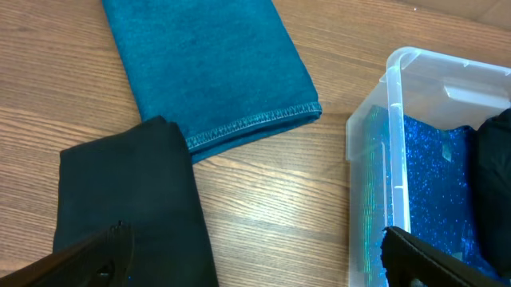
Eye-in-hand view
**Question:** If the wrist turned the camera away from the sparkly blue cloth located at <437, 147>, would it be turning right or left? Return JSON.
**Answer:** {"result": "left"}

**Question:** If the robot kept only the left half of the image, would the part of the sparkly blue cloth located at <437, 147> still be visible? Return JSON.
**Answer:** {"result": "no"}

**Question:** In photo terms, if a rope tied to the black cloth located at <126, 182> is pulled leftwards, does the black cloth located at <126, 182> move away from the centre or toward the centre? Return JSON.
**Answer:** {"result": "away from the centre"}

